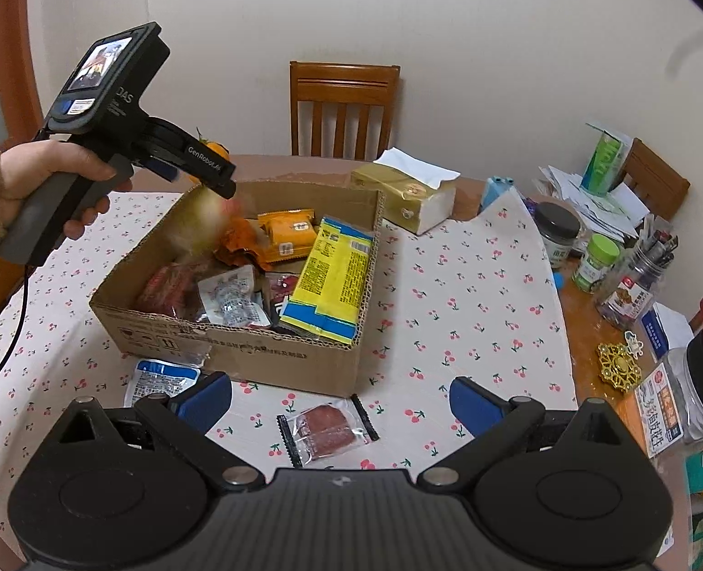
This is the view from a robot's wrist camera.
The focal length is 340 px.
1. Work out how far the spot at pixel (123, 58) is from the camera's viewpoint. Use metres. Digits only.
0.142
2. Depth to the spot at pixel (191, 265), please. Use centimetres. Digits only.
33.3
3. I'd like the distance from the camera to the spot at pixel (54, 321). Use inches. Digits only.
12.3
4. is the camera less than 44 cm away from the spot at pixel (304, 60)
No
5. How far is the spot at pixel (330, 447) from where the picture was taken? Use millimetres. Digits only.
249
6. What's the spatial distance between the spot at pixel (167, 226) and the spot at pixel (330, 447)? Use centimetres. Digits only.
30.7
